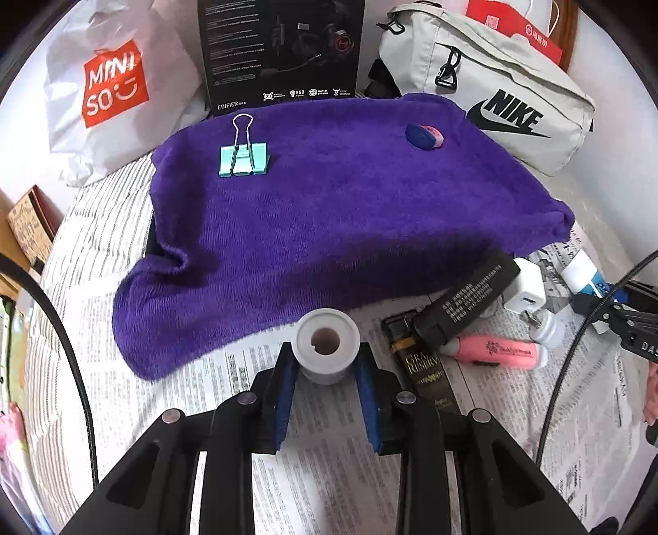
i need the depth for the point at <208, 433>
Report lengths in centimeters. 6.4
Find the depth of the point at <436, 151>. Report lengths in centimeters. 22.8
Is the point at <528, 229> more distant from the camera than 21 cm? no
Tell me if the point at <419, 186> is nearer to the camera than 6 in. no
